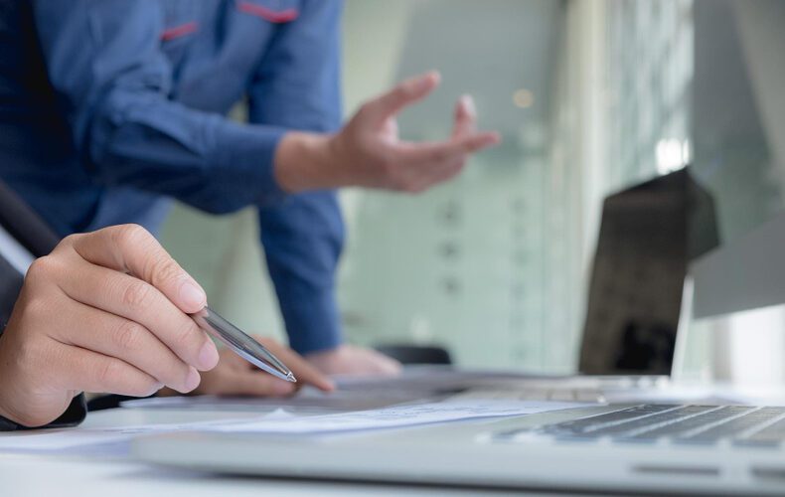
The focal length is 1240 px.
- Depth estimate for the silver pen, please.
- Estimated at 563 mm.
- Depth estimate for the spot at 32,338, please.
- Estimated at 597 mm.
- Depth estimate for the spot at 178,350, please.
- Estimated at 591 mm.
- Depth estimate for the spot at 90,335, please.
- Estimated at 591 mm.
